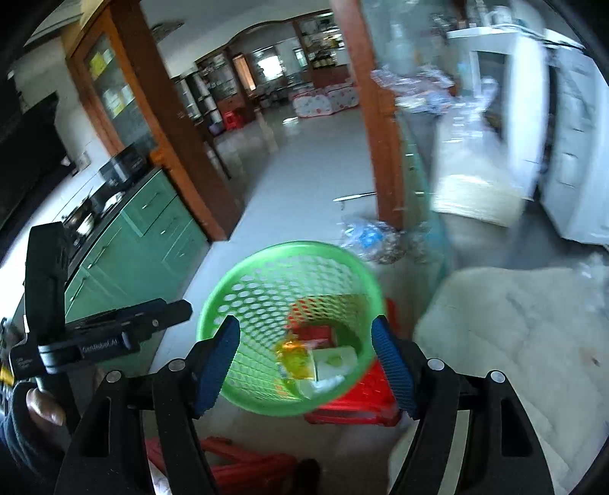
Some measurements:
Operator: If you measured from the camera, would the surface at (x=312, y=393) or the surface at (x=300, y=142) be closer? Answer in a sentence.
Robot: I'd say the surface at (x=312, y=393).
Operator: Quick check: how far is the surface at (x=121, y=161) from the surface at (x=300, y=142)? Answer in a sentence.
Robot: They're about 2153 millimeters apart.
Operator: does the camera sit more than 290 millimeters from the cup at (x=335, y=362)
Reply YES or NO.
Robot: YES.
